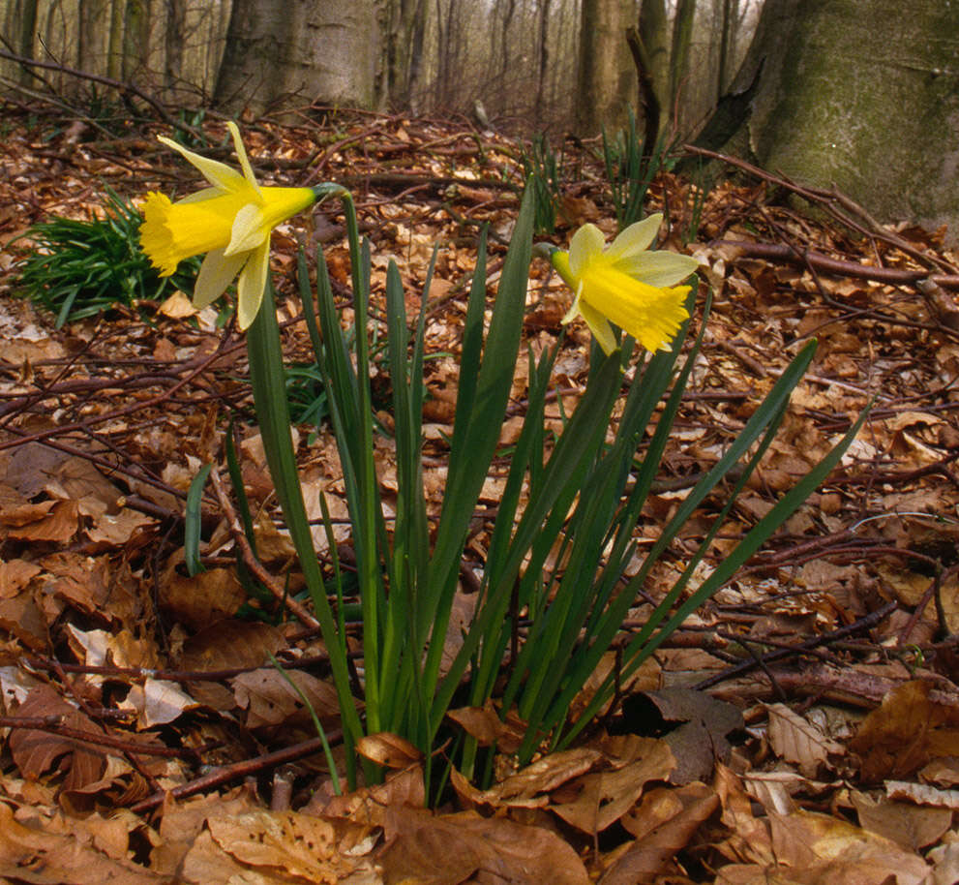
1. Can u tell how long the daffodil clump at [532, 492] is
roughly 24 cm
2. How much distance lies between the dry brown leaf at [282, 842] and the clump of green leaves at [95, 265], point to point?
roughly 75 cm
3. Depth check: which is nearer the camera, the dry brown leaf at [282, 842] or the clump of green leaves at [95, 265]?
the dry brown leaf
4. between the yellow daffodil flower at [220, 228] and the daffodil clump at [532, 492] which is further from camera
the daffodil clump
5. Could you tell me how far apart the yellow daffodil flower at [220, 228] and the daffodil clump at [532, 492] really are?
roughly 14 cm
